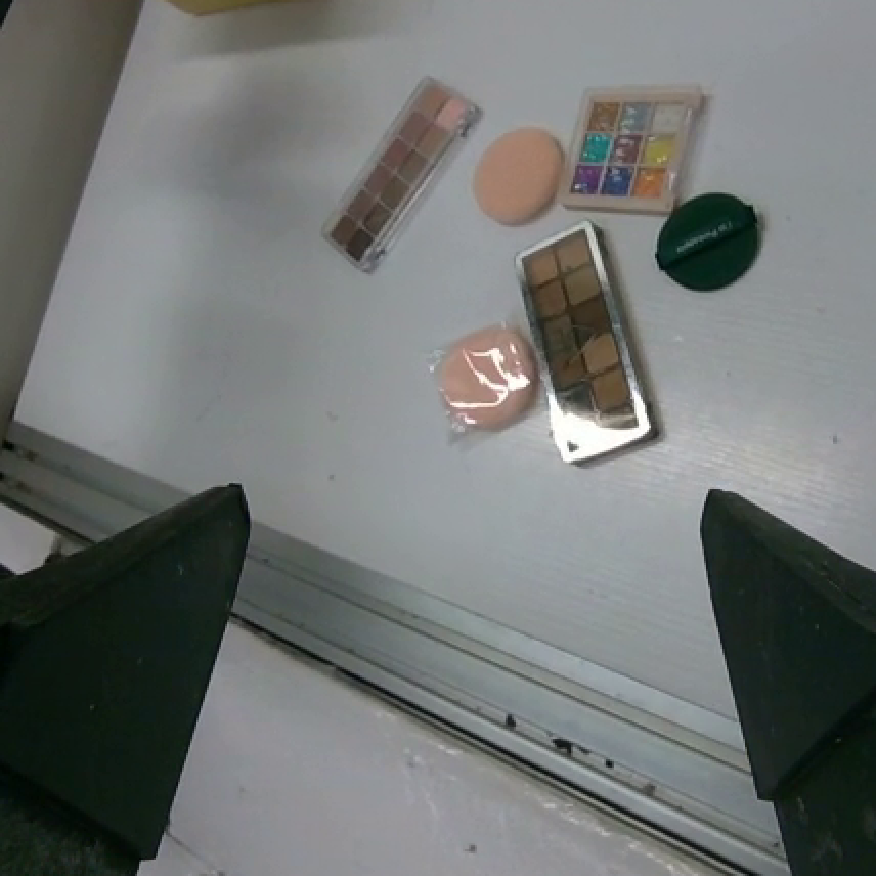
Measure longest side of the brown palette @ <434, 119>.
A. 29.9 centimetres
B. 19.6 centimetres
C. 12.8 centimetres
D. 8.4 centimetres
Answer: C.
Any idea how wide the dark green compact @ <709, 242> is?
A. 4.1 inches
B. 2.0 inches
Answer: B.
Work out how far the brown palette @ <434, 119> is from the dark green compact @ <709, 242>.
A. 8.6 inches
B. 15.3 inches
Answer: A.
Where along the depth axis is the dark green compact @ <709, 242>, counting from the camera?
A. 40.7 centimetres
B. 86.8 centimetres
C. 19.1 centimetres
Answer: A.
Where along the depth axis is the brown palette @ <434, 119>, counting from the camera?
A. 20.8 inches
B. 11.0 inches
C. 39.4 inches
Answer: A.
